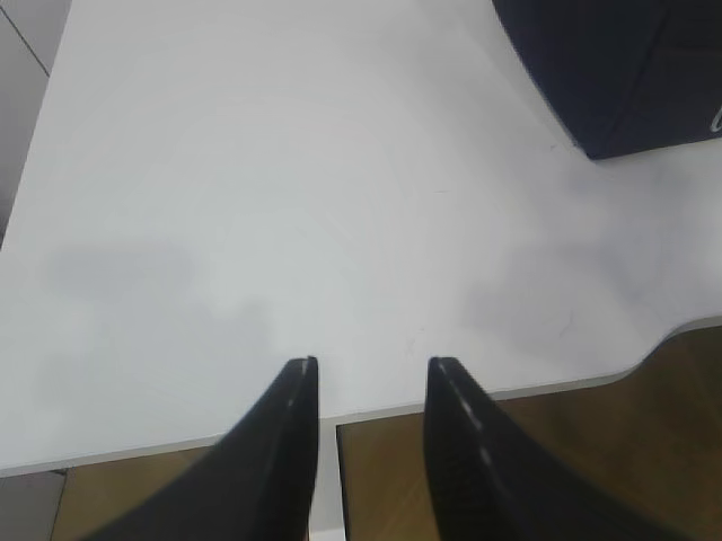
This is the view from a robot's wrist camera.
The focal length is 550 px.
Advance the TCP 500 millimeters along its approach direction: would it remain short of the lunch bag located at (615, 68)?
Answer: no
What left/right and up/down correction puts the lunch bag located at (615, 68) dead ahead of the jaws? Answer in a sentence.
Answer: It needs 132 millimeters to the right and 60 millimeters up.
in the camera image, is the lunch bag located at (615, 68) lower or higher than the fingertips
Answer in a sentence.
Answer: In the camera image, the lunch bag located at (615, 68) appears higher than the fingertips.
